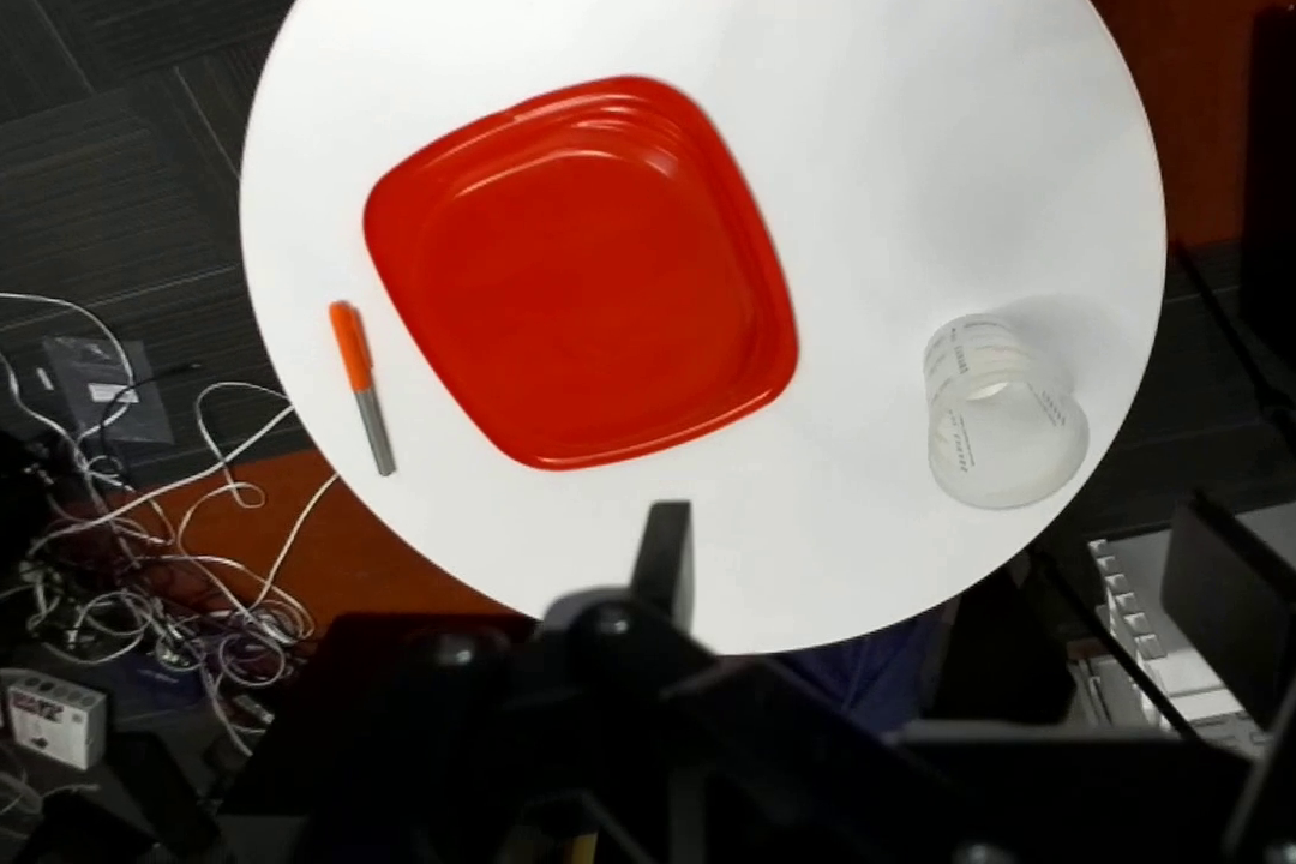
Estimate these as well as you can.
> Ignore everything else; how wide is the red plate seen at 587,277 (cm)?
25.1 centimeters.
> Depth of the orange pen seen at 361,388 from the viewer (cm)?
63.5 centimeters.
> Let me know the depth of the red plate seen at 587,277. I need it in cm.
57.5 centimeters.
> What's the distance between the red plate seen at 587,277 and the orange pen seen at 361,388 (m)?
0.197 meters.
